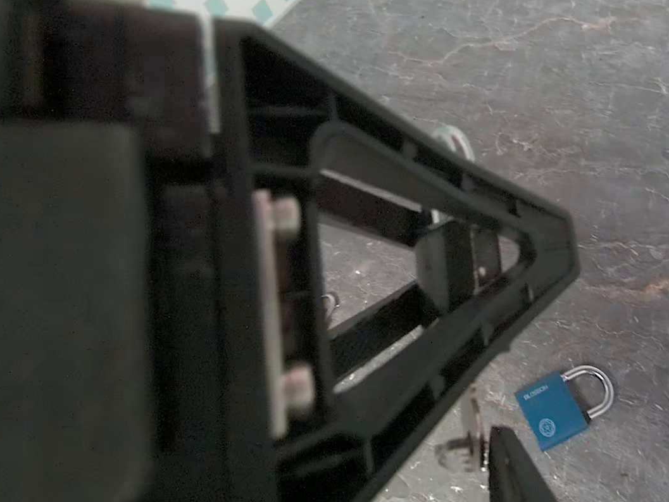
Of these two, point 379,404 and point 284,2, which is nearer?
point 379,404

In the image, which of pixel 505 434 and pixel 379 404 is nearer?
pixel 379 404

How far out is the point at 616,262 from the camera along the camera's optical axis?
0.985 ft

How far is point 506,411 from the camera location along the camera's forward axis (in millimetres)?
294

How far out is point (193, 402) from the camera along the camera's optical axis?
0.051 m

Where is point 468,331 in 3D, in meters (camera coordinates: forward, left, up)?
(0.074, -0.024, -0.013)

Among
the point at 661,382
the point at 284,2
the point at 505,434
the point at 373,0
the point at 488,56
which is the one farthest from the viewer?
the point at 284,2

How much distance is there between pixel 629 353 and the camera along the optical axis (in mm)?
273

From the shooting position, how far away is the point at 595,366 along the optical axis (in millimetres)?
280

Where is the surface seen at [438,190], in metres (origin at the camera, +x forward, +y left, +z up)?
(0.076, -0.020, 0.011)

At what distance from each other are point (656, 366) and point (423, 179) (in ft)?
0.961

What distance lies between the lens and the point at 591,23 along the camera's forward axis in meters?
0.406

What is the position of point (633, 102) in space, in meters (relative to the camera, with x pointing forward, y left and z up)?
(0.348, -0.283, 0.132)

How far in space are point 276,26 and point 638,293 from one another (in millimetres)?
584

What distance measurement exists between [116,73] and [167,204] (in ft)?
0.047

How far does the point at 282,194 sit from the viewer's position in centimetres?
5.9

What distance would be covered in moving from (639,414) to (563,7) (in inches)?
16.19

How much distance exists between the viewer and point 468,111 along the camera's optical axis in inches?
16.68

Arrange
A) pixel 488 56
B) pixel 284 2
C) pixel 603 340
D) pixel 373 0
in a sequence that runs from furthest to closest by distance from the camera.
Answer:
1. pixel 284 2
2. pixel 373 0
3. pixel 488 56
4. pixel 603 340

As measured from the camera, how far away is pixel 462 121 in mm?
422

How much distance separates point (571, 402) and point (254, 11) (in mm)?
691

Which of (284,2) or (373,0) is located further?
(284,2)
